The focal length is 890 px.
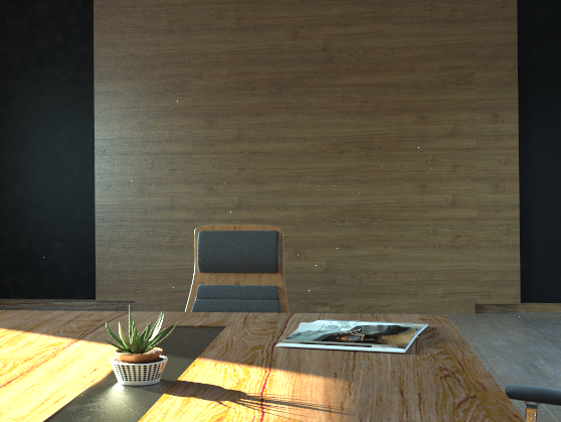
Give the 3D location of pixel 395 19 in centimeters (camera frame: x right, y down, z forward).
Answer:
(118, -197, 921)

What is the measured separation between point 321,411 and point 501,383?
4.28 m

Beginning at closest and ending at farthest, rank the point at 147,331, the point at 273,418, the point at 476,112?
the point at 273,418
the point at 147,331
the point at 476,112

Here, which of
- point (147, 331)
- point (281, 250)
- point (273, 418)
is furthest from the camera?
point (281, 250)

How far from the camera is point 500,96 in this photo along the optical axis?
30.0ft

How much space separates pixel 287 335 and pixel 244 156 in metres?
6.52

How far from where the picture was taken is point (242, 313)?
11.4ft

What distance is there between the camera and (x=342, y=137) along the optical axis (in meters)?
9.28

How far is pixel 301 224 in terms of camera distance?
368 inches

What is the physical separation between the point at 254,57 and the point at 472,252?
301cm

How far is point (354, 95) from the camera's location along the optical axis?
9.27m

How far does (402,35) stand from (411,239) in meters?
2.09

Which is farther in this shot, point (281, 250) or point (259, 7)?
point (259, 7)

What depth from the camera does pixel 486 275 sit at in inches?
362

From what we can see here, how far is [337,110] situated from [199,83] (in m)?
1.49

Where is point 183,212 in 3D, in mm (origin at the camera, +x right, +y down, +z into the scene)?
(-1034, 10, 9444)

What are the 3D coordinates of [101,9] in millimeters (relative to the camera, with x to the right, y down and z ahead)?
(-1936, -2170, 9461)

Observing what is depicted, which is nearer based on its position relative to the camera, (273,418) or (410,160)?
(273,418)

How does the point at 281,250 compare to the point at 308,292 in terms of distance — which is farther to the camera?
the point at 308,292

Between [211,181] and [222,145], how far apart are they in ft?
1.32

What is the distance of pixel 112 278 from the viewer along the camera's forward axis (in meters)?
9.52

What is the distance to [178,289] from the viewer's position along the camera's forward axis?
373 inches

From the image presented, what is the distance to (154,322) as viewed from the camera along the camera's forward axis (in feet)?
10.6
